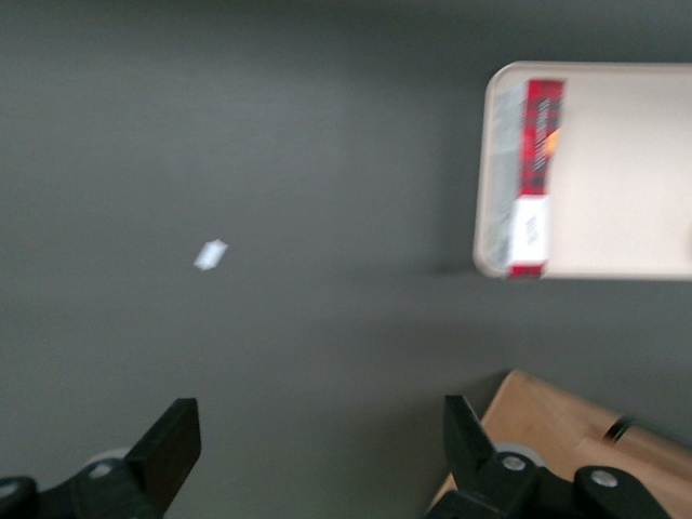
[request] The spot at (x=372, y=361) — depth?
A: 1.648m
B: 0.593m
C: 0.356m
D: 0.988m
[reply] B: 0.593m
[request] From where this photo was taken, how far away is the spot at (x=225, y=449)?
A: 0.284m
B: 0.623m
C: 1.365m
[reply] B: 0.623m
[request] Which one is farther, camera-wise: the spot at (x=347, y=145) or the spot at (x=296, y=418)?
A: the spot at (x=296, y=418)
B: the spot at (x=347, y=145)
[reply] A: the spot at (x=296, y=418)
